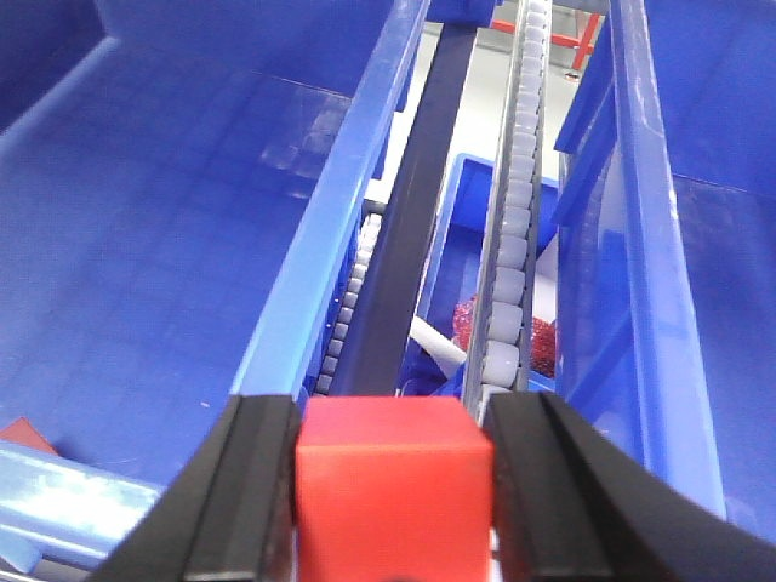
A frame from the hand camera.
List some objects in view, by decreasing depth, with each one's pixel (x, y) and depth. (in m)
blue plastic bin: [183, 182]; 0.477 m
metal roller track: [495, 363]; 0.421 m
black metal rail: [370, 359]; 0.374 m
blue plastic bin: [667, 207]; 0.271 m

